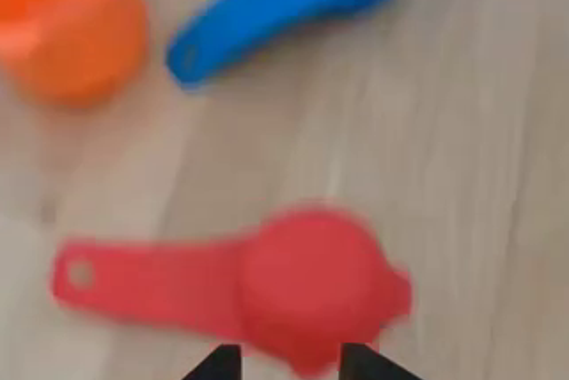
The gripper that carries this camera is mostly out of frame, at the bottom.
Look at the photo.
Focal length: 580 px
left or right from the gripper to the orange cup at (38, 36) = left
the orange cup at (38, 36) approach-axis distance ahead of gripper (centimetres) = 15.6
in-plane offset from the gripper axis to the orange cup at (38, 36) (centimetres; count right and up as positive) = [-9.5, 6.5]
